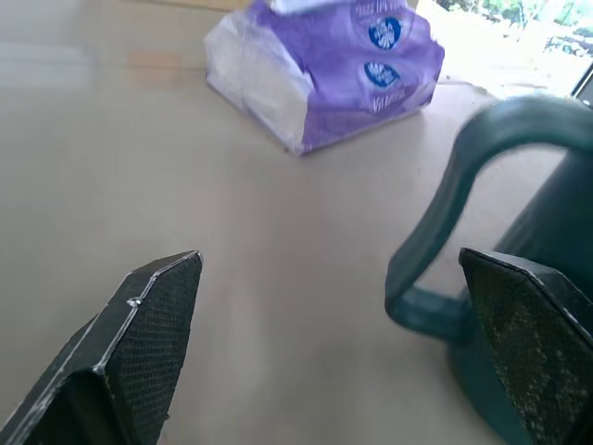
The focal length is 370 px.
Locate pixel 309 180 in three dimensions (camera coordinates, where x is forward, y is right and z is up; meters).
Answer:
(0.176, 0.009, 0.020)

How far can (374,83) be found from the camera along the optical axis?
0.668ft

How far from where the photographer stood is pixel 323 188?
172 mm

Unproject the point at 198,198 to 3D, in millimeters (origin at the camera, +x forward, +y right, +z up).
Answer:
(153, -39, 10)

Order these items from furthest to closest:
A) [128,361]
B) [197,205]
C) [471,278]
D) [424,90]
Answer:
[424,90] → [197,205] → [471,278] → [128,361]

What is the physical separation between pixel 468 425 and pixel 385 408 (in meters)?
0.024

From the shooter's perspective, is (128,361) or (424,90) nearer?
(128,361)

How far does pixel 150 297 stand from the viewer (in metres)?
0.069

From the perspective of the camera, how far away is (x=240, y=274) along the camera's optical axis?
0.127m

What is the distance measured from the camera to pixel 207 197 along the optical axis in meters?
0.154

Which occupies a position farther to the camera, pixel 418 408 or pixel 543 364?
pixel 418 408

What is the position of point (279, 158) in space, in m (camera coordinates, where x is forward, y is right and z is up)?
(0.184, -0.006, 0.032)

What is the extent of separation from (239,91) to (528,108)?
0.153 m

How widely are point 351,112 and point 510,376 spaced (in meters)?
0.152

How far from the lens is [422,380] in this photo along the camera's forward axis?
10.6 centimetres

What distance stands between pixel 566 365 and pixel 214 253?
104mm

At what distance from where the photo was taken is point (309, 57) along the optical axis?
0.182 meters

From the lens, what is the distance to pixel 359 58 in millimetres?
197

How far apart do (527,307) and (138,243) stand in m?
0.117

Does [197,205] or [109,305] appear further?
[197,205]

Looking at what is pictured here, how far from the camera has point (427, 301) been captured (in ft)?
0.362

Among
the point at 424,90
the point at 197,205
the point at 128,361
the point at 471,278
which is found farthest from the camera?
the point at 424,90

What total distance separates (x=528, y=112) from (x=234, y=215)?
105mm
